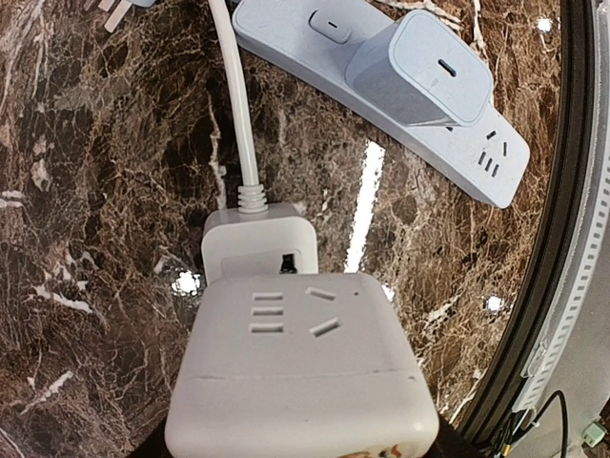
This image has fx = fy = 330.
Find the depth of the point at x=363, y=241. Round it. Use a full sentence. Answer: In this image, the depth of the point at x=363, y=241 is roughly 18 centimetres.
Depth comparison between the point at x=424, y=42 and the point at x=50, y=103: which is farther? Use a full sentence. Answer: Looking at the point at x=424, y=42 and the point at x=50, y=103, the one further back is the point at x=50, y=103.
How far off is the point at x=572, y=122 from the point at x=424, y=42? Round it. Use a full sentence. Answer: distance from the point at x=424, y=42 to the point at x=572, y=122 is roughly 21 centimetres
What's the range from the camera to the point at x=396, y=237? Round it. Use a full sentence. Answer: Looking through the camera, the point at x=396, y=237 is about 18 centimetres away.
What's the 3D distance the point at x=363, y=241 to the point at x=50, y=103? Round it. Use a full sentence. Answer: The real-world distance between the point at x=363, y=241 and the point at x=50, y=103 is approximately 18 centimetres.
distance camera the point at x=572, y=122
Round it. Use a full sentence. Answer: From the viewpoint of this photo, the point at x=572, y=122 is 19 centimetres away.
Of the point at x=549, y=266 and the point at x=194, y=210, which is a longer way from the camera? Use a full sentence. Answer: Given the point at x=549, y=266 and the point at x=194, y=210, the farther one from the lens is the point at x=549, y=266.
Estimate how far the point at x=396, y=237 lies from the point at x=194, y=210 in the physical scene. Round it. Use a full sentence. Answer: The distance of the point at x=194, y=210 from the point at x=396, y=237 is about 11 centimetres.
